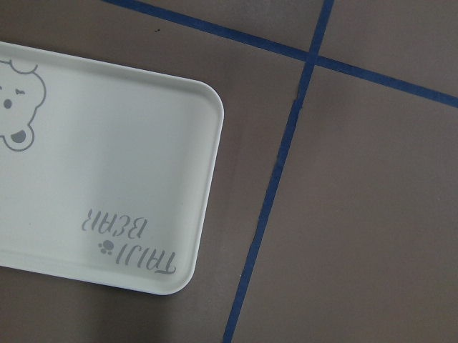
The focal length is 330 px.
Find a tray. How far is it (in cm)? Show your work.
Location: (109, 146)
Endpoints: (73, 279), (114, 65)
Size in the image = sqrt((114 - 73)**2 + (279 - 65)**2) = 218 px
True size ~ 22.6 cm
Distance = focal length * true size / size in the image = 330 * 22.6 / 218 = 34.2 cm
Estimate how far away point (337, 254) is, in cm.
35.9
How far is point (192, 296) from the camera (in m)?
0.36
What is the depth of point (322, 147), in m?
0.35
